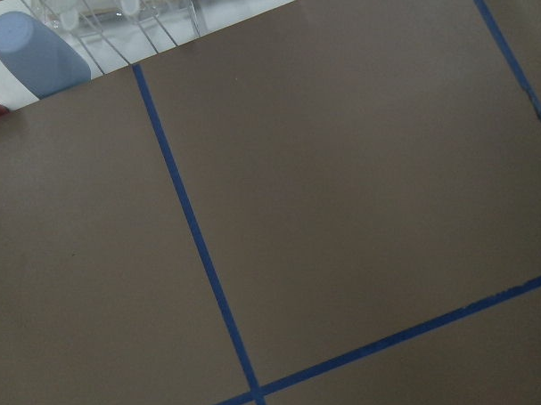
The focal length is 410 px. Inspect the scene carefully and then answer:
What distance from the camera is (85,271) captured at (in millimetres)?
467

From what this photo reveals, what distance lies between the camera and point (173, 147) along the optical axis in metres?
0.478

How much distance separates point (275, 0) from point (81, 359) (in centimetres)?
48.0

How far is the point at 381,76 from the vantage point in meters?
0.473

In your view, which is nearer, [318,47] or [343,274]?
[343,274]

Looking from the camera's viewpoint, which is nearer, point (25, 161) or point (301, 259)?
point (301, 259)

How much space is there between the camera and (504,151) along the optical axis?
17.84 inches

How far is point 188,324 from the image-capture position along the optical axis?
1.483 ft

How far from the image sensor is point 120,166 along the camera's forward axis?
479 mm

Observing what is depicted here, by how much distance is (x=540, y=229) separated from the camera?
44.1cm

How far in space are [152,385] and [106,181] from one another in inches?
9.17

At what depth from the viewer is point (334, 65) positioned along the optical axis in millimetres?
478

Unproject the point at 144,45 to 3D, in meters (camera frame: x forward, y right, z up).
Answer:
(0.540, -0.164, 0.204)

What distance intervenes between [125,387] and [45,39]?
1.287 feet

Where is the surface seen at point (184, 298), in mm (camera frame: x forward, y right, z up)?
(456, -95, -106)

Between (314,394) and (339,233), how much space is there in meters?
0.172

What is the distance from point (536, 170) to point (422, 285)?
0.585 ft

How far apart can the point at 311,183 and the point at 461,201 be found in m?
0.163

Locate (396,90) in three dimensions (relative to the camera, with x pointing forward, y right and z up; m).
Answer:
(0.470, 0.143, 0.128)

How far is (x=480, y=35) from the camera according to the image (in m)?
0.471
